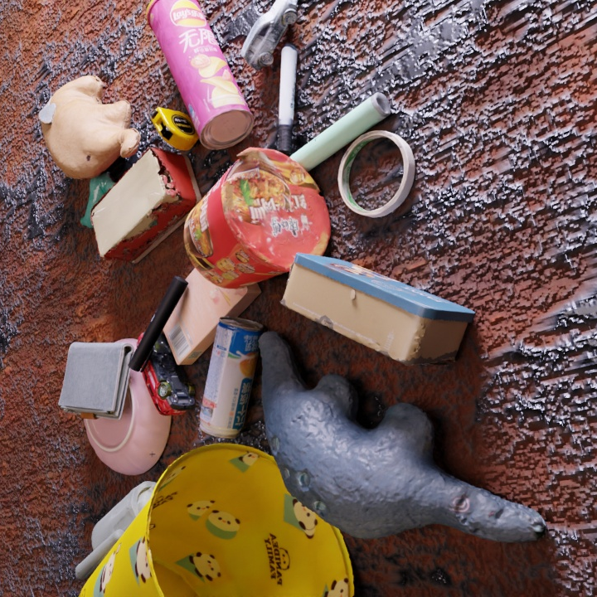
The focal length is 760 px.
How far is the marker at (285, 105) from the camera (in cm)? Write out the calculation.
Edges: (289, 43), (284, 152)
Actual span across the view ≈ 12.2 cm
Apparent span = √((289 − 284)² + (152 − 43)²) = 109 px
Depth = focal length × actual span ÷ apparent span = 760 × 12.2 ÷ 109 = 85.1 cm
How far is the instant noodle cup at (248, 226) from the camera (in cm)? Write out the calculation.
Edges: (183, 225), (330, 225)
Actual span across the view ≈ 15.9 cm
Apparent span = 330 − 183 = 147 px
Depth = focal length × actual span ÷ apparent span = 760 × 15.9 ÷ 147 = 82.2 cm
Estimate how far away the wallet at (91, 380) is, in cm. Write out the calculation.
Edges: (93, 342), (93, 418)
Actual span across the view ≈ 10.5 cm
Apparent span = 418 − 342 = 76 px
Depth = focal length × actual span ÷ apparent span = 760 × 10.5 ÷ 76 = 105.0 cm
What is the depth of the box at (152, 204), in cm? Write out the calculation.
Edges: (189, 161), (99, 255)
Actual span across the view ≈ 17.3 cm
Apparent span = √((189 − 99)² + (255 − 161)²) = 130 px
Depth = focal length × actual span ÷ apparent span = 760 × 17.3 ÷ 130 = 101.1 cm
